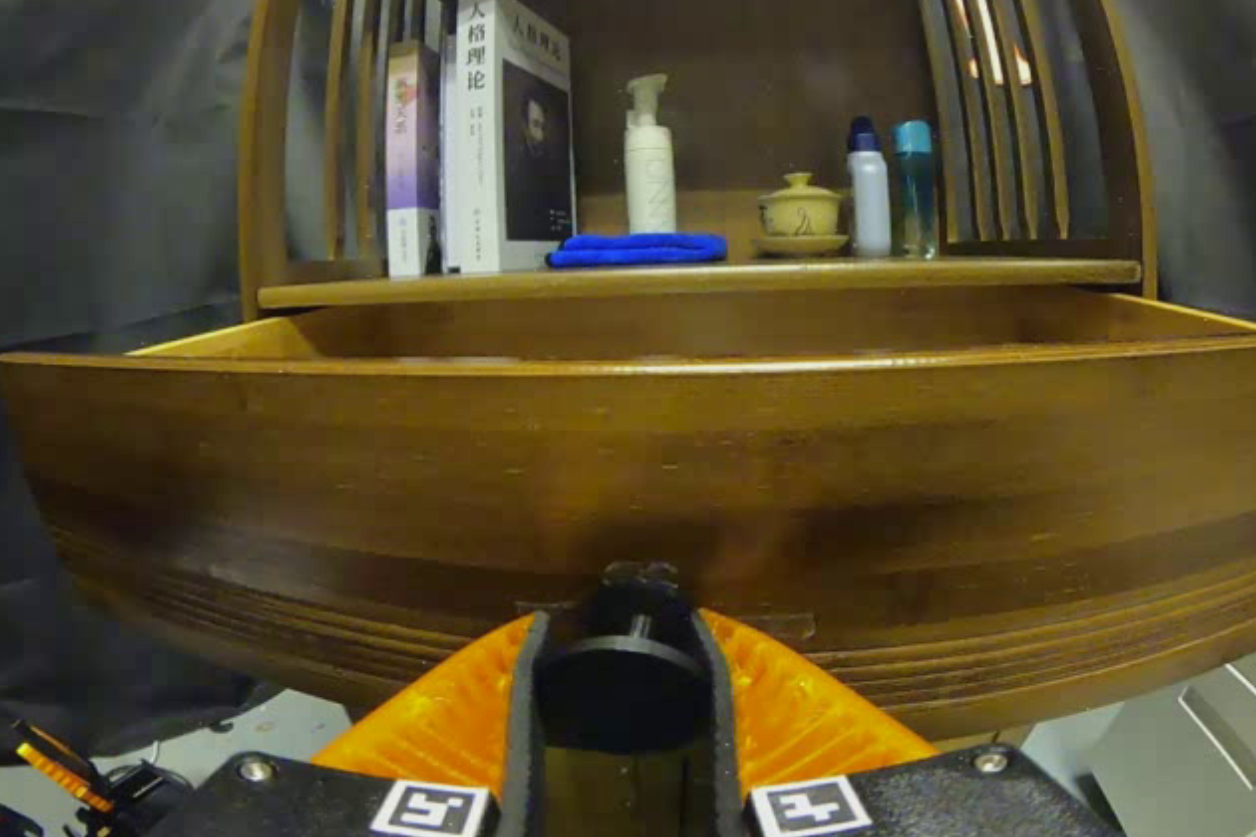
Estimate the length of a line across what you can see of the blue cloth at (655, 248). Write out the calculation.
Physical span ≈ 14.3 cm
Edge pixels: (552, 252), (724, 247)
Span in pixels = √((724 − 552)² + (252 − 247)²) = 172 px
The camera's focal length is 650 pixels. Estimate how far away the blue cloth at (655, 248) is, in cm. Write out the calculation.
Distance from the camera = focal length × physical span / span in pixels = 650 × 14.3 / 172 = 54.0 cm
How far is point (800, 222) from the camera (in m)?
0.539
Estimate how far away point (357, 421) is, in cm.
14.2
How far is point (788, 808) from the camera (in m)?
0.058
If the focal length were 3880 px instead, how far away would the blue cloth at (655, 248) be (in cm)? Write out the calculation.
Distance from the camera = focal length × physical span / span in pixels = 3880 × 14.3 / 172 = 322.6 cm
